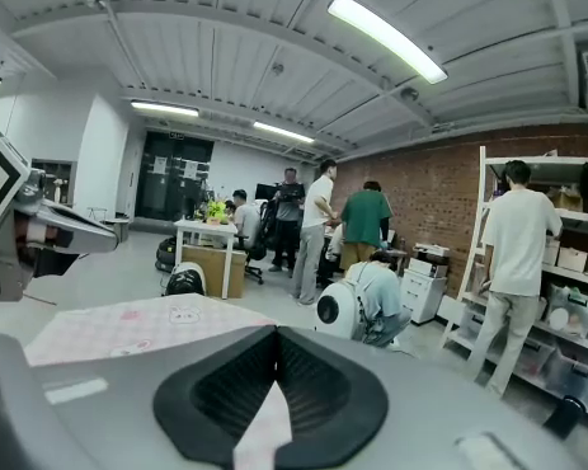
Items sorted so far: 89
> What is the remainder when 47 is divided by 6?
The remainder is 5.
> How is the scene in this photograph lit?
The scene is lit by bright tube-like lights on the ceiling.
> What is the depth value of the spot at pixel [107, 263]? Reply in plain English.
Depth: 1.92 meters.
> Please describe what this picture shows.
A wide-angle view from a gripper shows several people standing, sitting and crouching in a room with desks, a brick wall and white shelving, with a pale pink patterned cloth in the foreground.
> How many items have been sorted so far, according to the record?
89 items
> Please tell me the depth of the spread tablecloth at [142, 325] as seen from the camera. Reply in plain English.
It's roughly 0.33 meters from the lens.
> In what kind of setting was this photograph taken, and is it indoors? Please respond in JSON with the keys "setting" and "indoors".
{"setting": "office or workshop", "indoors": true}
